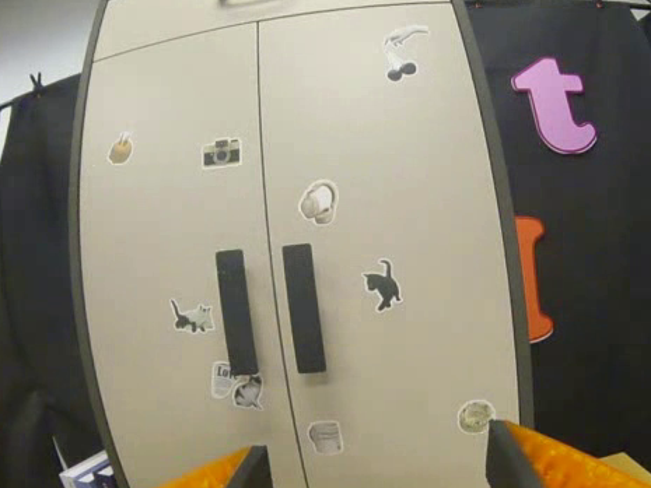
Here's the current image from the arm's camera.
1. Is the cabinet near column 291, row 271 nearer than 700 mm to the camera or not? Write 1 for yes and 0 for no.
1
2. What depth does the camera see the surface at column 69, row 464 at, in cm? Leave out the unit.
91.0
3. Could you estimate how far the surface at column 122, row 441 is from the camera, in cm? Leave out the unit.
47.6
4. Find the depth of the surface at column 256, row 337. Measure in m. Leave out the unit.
0.468
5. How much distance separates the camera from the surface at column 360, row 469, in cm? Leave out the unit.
44.1
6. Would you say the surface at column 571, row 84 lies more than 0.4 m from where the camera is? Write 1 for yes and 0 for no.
1
